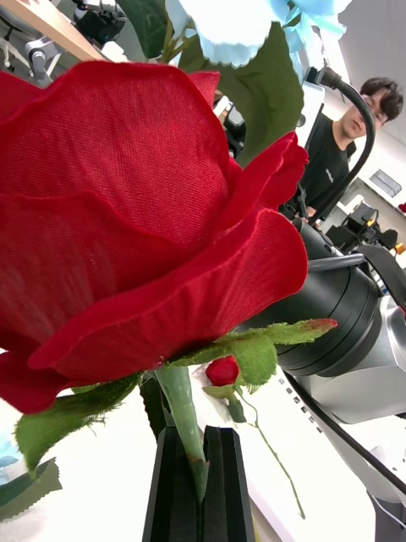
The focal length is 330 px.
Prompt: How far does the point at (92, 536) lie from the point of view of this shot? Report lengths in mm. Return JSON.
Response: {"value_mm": 351}

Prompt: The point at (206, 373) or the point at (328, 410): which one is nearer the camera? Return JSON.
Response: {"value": "point at (328, 410)"}

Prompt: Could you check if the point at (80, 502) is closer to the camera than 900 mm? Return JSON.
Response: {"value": true}

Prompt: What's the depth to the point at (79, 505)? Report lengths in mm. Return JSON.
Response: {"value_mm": 364}

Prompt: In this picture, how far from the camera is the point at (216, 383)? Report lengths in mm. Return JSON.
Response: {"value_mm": 659}

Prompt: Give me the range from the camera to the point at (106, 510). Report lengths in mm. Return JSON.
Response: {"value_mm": 379}

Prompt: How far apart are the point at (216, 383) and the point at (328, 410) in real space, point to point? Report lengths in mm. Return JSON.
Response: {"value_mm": 444}

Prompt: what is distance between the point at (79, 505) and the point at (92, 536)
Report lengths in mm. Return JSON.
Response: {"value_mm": 33}

